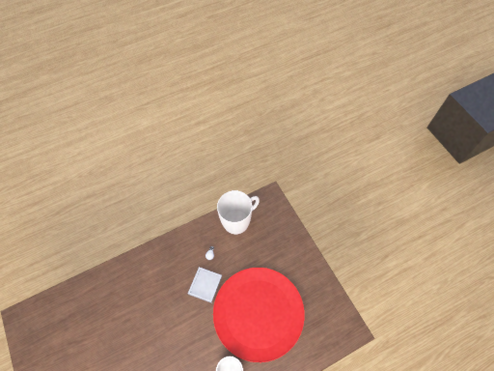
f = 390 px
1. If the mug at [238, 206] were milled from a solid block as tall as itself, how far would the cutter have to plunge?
11.1 cm
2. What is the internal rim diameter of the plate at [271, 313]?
23.9 cm
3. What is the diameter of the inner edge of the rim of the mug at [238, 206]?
9.3 cm
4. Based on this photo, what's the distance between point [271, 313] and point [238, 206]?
31.7 cm
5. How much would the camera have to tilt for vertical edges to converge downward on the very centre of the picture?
27 deg
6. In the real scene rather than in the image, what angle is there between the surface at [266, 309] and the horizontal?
0 deg
